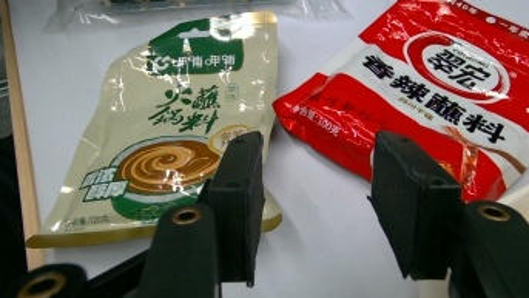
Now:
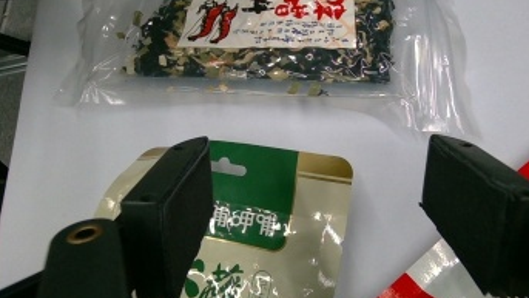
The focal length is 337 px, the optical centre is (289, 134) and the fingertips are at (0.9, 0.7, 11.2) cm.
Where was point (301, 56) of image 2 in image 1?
out of view
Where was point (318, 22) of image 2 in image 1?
out of view
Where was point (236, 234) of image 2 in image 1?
[210, 69]
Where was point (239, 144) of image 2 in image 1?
[203, 19]
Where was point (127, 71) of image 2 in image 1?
[105, 4]
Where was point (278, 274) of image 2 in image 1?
[241, 81]
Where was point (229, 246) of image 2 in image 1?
[205, 76]
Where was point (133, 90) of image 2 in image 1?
[113, 12]
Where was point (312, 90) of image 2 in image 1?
[243, 0]
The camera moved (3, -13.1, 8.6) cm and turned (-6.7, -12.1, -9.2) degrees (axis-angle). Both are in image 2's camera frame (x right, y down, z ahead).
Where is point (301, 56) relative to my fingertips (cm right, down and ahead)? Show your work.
In image 1: out of view, so can't triangulate
Depth by eye ~ 21.6 cm
Right of the camera = (x - centre x) * depth / focal length = (301 - 289) * 21.6 / 337 = 0.8 cm
Down from the camera = (y - centre y) * depth / focal length = (56 - 134) * 21.6 / 337 = -5.0 cm
Offset = (right, down, depth) - fingertips = (0.8, -5.0, 21.6) - (0.9, 0.7, 11.2) = (-0.1, -5.7, 10.4) cm
Between the fingers? no
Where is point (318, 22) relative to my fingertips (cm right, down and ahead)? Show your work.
In image 1: out of view, so can't triangulate
Depth by eye ~ 22.9 cm
Right of the camera = (x - centre x) * depth / focal length = (318 - 289) * 22.9 / 337 = 2.0 cm
Down from the camera = (y - centre y) * depth / focal length = (22 - 134) * 22.9 / 337 = -7.6 cm
Offset = (right, down, depth) - fingertips = (2.0, -7.6, 22.9) - (0.9, 0.7, 11.2) = (1.1, -8.3, 11.7) cm
Between the fingers? no
